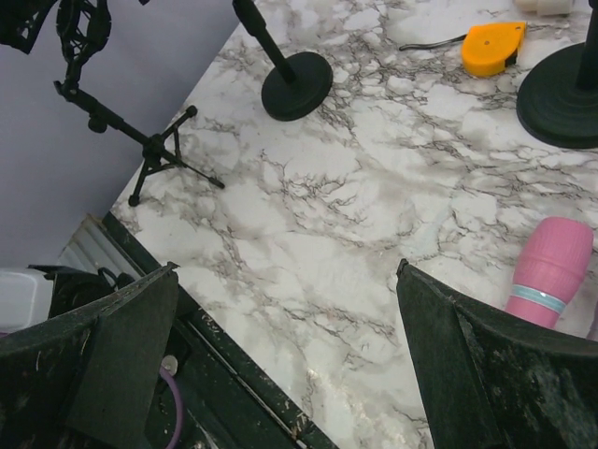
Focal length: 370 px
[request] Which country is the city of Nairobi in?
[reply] Kenya
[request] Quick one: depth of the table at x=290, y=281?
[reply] about 42.0 cm
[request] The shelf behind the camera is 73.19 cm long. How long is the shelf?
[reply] The shelf is 73.19 cm long.
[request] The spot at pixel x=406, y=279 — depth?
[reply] about 13.8 cm
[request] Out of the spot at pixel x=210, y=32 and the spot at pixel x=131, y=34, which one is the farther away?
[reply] the spot at pixel x=210, y=32
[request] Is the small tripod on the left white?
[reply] No, the small tripod is black.
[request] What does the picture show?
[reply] A robot gripper's view of a marble-patterned tabletop with black stands, a small tripod and a few other objects on it.
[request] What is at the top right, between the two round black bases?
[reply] A yellow-orange tape measure
